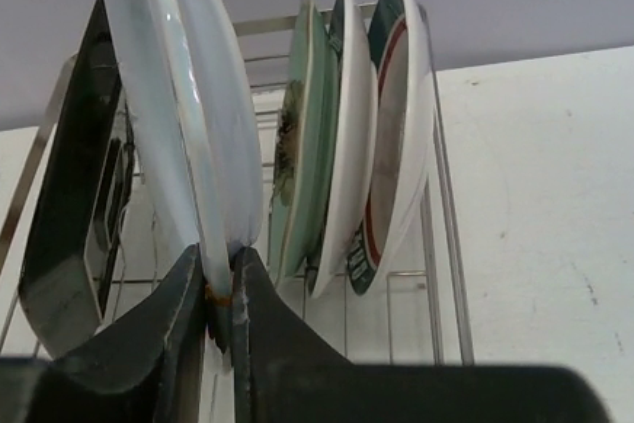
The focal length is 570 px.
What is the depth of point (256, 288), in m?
0.112
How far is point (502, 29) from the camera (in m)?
0.504
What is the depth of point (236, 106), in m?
0.148
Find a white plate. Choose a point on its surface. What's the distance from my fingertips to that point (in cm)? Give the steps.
Where the fingertips would meet: pixel (221, 262), depth ~ 14.9 cm
White plate: pixel (354, 154), depth ~ 27.9 cm
Ahead = object depth - fingertip depth = 27.9 - 14.9 = 13.0 cm
Right of the fingertips ~ 5.9 cm
Down from the fingertips ~ -3.8 cm
Straight-line distance = sqrt(ahead**2 + right**2 + down**2) = sqrt(13.0**2 + 5.9**2 + (-3.8)**2) = 14.8 cm
